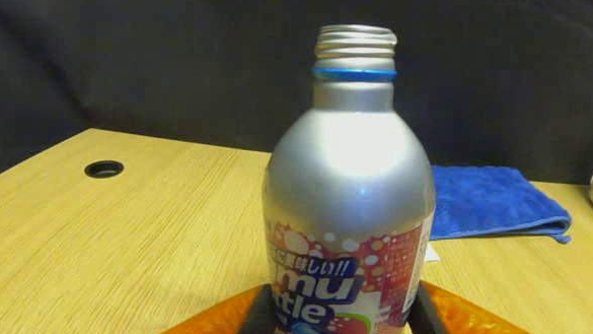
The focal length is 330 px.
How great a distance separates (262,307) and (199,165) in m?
0.308

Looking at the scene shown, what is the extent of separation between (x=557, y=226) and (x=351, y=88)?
1.275 feet

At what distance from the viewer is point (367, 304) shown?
0.316 feet

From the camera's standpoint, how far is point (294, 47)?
364mm

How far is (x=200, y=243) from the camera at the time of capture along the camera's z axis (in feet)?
0.881

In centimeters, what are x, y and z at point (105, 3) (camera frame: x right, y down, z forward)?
(-27.9, -24.9, 34.3)

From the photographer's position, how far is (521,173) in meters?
0.429

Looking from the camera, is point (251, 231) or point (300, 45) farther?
point (300, 45)

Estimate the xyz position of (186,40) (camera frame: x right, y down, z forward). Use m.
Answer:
(-0.147, -0.180, 0.370)

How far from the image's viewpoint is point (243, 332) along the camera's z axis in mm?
104

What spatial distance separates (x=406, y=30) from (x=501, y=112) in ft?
0.612

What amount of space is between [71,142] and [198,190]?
0.845ft

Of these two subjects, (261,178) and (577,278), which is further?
(261,178)

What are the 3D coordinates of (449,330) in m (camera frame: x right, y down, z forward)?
(0.052, 0.068, 0.093)

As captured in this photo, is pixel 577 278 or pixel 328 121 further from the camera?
pixel 577 278

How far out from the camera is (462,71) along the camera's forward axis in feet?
1.154

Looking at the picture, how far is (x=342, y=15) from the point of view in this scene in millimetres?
334

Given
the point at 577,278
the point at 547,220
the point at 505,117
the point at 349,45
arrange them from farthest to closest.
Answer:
the point at 505,117, the point at 547,220, the point at 577,278, the point at 349,45

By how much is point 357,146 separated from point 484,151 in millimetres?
411

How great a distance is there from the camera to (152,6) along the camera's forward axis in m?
0.346

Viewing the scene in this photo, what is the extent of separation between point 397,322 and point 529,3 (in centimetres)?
43.5

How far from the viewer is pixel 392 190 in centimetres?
8.7

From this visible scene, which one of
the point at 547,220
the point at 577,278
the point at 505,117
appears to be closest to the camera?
the point at 577,278
